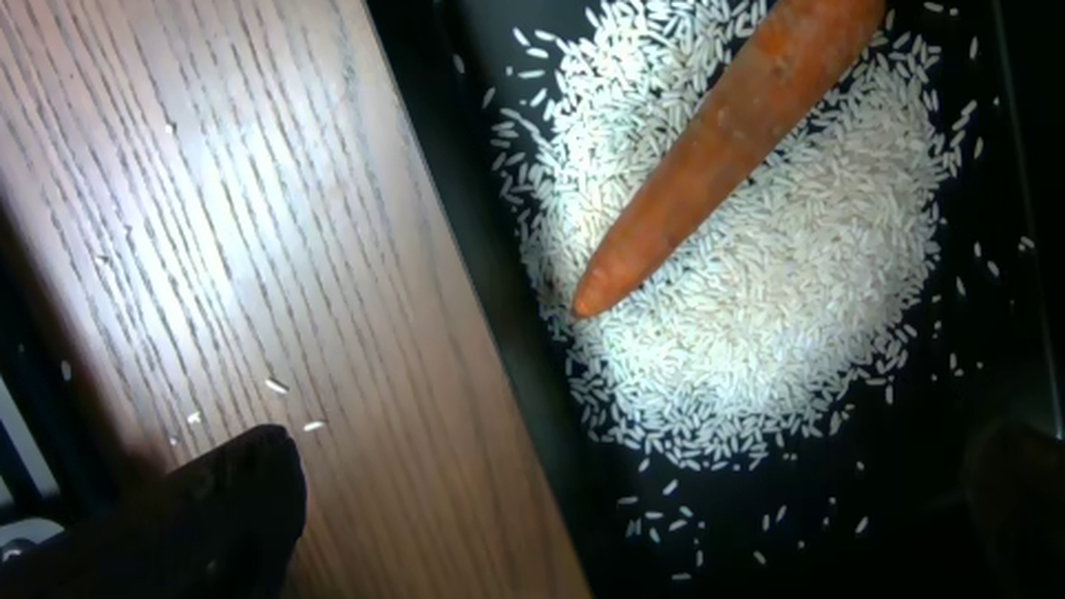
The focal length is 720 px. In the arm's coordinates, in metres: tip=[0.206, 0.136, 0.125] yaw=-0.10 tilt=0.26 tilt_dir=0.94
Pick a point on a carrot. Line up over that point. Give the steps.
Carrot: pixel (725, 140)
Going straight down, the gripper lands at: (571, 216)
Gap right in the picture ~ 0.042 m
Gap up in the picture ~ 0.027 m
Picture right, in the arm's axes = (cos(yaw), sin(yaw)) = (cos(-0.10), sin(-0.10)) = (0.995, -0.100)
Picture up, in the arm's axes = (-sin(yaw), cos(yaw)) = (0.100, 0.995)
Move = gap right * picture right + gap up * picture up = 0.042 * (0.995, -0.100) + 0.027 * (0.100, 0.995) = (0.044, 0.023) m
Target = tip + move = (0.206, 0.136) + (0.044, 0.023) = (0.250, 0.159) m
Length of the move = sqrt(0.044**2 + 0.023**2) = 0.050 m
Already lined up (within 0.02 m)? 0.050 >= 0.02, so no
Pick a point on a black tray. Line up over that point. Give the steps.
Black tray: pixel (416, 71)
Going straight down, the gripper lands at: (571, 216)
Gap right in the picture ~ -0.042 m
Gap up in the picture ~ 0.046 m
Picture right, in the arm's axes = (cos(yaw), sin(yaw)) = (cos(-0.10), sin(-0.10)) = (0.995, -0.100)
Picture up, in the arm's axes = (-sin(yaw), cos(yaw)) = (0.100, 0.995)
Move = gap right * picture right + gap up * picture up = -0.042 * (0.995, -0.100) + 0.046 * (0.100, 0.995) = (-0.037, 0.050) m
Target = tip + move = (0.206, 0.136) + (-0.037, 0.050) = (0.169, 0.186) m
Length of the move = sqrt((-0.037)**2 + 0.050**2) = 0.062 m
Already lined up (within 0.02 m)? 0.062 >= 0.02, so no
